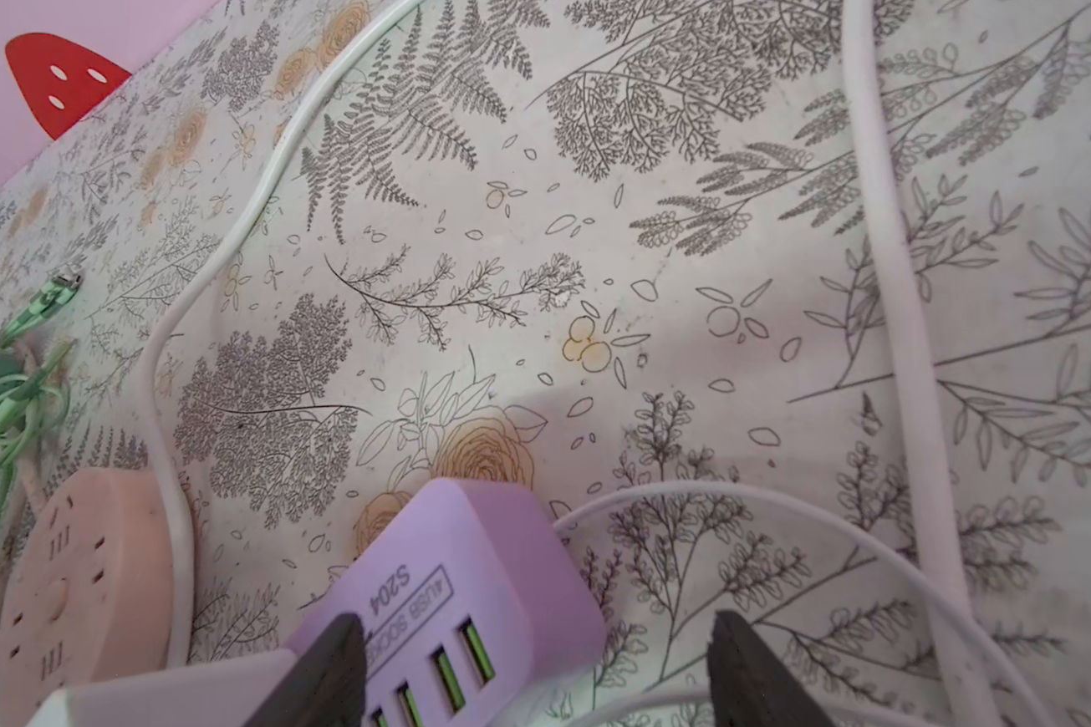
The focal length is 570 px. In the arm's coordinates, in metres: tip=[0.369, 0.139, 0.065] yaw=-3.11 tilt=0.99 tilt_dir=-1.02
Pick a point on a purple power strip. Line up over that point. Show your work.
Purple power strip: pixel (476, 609)
Where the gripper would land: (664, 615)
Gap right in the picture: about -0.027 m
Gap up in the picture: about 0.003 m
Picture right, in the arm's axes = (cos(yaw), sin(yaw)) = (cos(-3.11), sin(-3.11)) = (-1.000, -0.032)
Picture up, in the arm's axes = (-sin(yaw), cos(yaw)) = (0.032, -1.000)
Move = gap right * picture right + gap up * picture up = -0.027 * (-1.000, -0.032) + 0.003 * (0.032, -1.000) = (0.027, -0.002) m
Goal = tip + move = (0.369, 0.139) + (0.027, -0.002) = (0.396, 0.137) m
Distance to move = sqrt(0.027^2 + (-0.002)^2) = 0.027 m
Lined up to begin with (within 0.02 m)? 0.027 >= 0.02, so no
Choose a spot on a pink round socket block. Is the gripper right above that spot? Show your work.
Pink round socket block: pixel (87, 613)
Where the gripper would land: (664, 615)
Gap right in the picture: about -0.215 m
Gap up in the picture: about -0.007 m
Picture right, in the arm's axes = (cos(yaw), sin(yaw)) = (cos(-3.11), sin(-3.11)) = (-1.000, -0.032)
Picture up, in the arm's axes = (-sin(yaw), cos(yaw)) = (0.032, -1.000)
Move = gap right * picture right + gap up * picture up = -0.215 * (-1.000, -0.032) + (-0.007) * (0.032, -1.000) = (0.215, 0.014) m
Goal = tip + move = (0.369, 0.139) + (0.215, 0.014) = (0.584, 0.153) m
Distance to move = sqrt(0.215^2 + 0.014^2) = 0.215 m
Lined up (within 0.02 m)? 0.215 >= 0.02, so no
